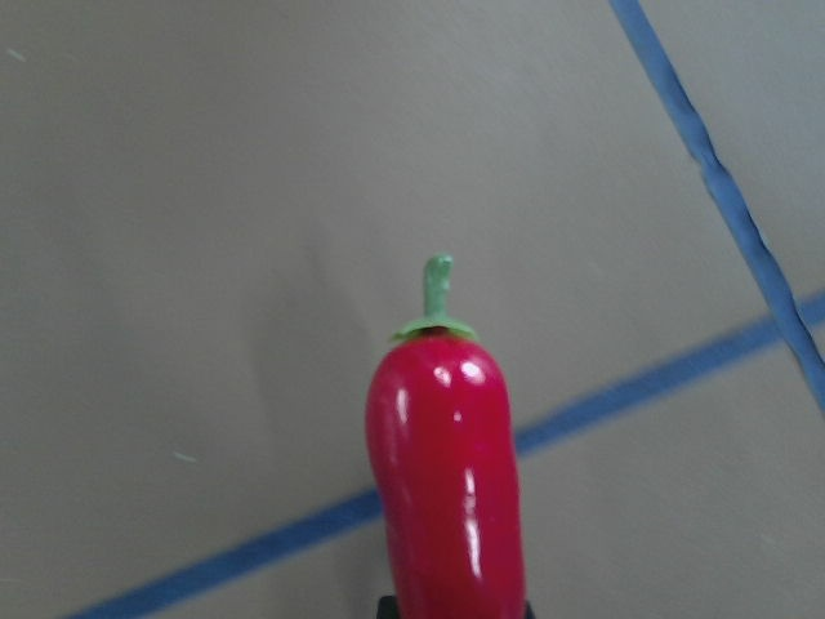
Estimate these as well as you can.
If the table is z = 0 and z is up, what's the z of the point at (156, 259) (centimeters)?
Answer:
Approximately 0.0 centimetres
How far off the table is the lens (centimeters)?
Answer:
Approximately 20.7 centimetres
